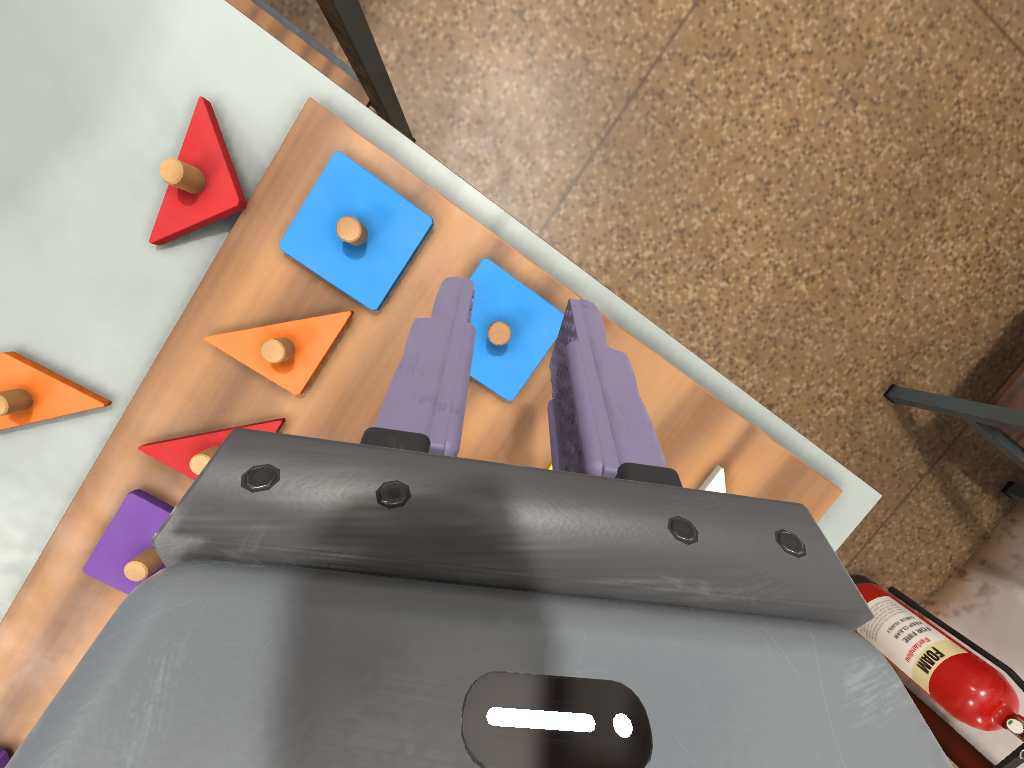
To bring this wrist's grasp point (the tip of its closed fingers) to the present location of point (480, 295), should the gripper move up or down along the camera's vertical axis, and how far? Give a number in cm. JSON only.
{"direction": "up", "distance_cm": 2.7}

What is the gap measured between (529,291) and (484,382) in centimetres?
5.6

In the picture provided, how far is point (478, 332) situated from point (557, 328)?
44 millimetres

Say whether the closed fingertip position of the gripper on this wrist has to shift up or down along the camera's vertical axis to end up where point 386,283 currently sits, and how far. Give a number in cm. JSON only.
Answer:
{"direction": "up", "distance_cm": 3.3}

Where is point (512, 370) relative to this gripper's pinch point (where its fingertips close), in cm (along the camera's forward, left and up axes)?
(9.3, 0.1, -1.3)

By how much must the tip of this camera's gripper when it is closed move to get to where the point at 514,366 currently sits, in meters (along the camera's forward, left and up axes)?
(0.093, -0.001, -0.011)

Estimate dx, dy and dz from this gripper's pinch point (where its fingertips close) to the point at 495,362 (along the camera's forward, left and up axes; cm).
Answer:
(9.2, 1.0, -0.9)

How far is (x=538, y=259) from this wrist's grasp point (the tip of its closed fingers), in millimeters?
110

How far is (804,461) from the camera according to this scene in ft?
0.936

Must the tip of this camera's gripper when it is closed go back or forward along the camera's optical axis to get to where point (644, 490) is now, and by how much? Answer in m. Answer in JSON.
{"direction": "back", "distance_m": 0.082}

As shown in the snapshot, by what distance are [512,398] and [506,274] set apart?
0.069 m

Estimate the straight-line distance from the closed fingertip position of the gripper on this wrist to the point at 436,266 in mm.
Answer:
105

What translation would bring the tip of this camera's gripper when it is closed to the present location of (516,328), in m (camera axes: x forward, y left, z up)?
(0.089, -0.002, 0.010)

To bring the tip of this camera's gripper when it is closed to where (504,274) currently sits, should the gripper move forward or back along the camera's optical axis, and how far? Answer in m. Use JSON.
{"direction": "forward", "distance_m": 0.083}

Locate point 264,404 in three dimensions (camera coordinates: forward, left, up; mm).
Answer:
(244, 139, -12)

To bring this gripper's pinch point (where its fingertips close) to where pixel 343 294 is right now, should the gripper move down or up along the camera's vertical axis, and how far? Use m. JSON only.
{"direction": "up", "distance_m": 0.028}

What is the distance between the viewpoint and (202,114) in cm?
21.7

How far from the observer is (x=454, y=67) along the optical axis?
97.5 cm

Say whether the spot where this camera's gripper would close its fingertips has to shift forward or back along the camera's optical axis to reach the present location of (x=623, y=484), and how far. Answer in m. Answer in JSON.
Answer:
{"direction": "back", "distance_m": 0.082}

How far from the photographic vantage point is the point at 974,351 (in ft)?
3.938
